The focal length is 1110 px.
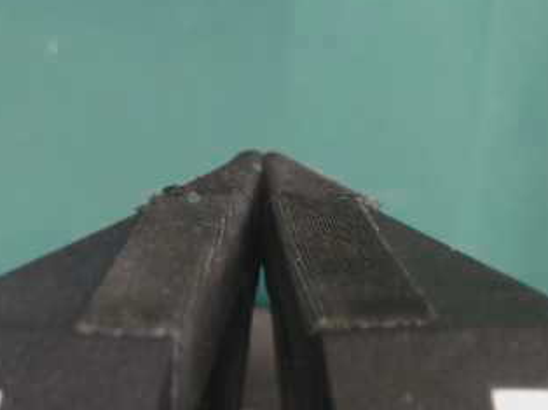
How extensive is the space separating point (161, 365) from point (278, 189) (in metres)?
0.052

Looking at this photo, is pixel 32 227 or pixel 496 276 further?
pixel 32 227

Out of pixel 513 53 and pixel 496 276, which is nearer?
pixel 496 276

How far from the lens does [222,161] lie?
0.429 m

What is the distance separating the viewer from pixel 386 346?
0.304 feet

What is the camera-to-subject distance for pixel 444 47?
428mm

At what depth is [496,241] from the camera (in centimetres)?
44.3

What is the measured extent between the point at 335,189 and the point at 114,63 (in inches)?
11.43

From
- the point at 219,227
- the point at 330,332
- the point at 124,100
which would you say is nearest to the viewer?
the point at 330,332

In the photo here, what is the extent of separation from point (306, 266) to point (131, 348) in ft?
0.083

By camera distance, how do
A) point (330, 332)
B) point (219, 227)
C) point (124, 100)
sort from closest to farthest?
point (330, 332) → point (219, 227) → point (124, 100)

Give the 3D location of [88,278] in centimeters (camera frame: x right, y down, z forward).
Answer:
(-1.8, 0.7, 10.8)

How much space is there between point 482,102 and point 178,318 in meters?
0.347

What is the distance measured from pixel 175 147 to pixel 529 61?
0.464ft

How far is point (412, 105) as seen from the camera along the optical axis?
431mm

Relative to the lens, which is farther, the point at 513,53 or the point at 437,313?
the point at 513,53

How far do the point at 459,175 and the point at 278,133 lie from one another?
2.89 inches

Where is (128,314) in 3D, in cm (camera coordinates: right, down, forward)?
(-1.3, 1.0, 10.0)

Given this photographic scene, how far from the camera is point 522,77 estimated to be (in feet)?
1.418

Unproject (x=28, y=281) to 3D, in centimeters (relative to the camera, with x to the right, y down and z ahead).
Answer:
(-2.4, 0.7, 10.7)

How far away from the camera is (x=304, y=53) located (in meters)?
0.424

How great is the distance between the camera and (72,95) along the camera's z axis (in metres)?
0.420

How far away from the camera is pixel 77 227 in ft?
1.408
